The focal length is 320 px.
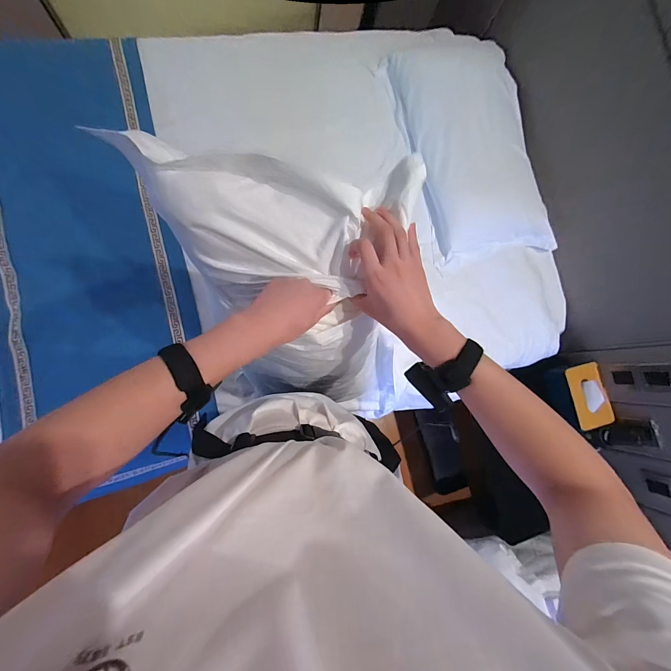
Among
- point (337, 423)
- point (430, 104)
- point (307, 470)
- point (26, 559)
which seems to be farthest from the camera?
point (430, 104)

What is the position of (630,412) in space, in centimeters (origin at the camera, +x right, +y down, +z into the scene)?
(91.9, 24.1, 99.3)

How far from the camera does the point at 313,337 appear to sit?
45.8 cm

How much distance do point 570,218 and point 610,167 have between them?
0.202 meters

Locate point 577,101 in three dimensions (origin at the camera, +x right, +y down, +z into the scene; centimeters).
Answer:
(80.4, -77.5, 105.7)

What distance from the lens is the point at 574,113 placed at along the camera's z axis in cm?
107.6

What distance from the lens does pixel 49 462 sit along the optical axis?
241 millimetres

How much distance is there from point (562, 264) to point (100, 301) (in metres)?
1.598

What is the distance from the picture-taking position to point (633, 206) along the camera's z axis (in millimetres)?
954

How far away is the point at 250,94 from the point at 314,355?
1021 millimetres

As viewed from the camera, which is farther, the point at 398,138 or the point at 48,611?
the point at 398,138

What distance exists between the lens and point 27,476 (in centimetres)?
23.6

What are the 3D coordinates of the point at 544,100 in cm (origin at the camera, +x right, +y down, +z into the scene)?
(75.9, -85.1, 115.5)

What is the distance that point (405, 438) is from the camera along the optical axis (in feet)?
4.961

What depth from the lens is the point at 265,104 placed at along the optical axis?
1.058 m

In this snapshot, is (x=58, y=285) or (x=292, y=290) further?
(x=58, y=285)

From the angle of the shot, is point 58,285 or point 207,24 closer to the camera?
point 58,285

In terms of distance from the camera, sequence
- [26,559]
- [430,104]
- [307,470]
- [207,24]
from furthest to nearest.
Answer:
[207,24] → [430,104] → [307,470] → [26,559]

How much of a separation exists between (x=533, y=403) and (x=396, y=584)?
0.238 metres

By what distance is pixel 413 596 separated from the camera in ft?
0.679

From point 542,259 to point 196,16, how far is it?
1.582m

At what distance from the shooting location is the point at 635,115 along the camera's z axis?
0.910m

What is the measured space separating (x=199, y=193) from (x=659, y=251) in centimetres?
120.1
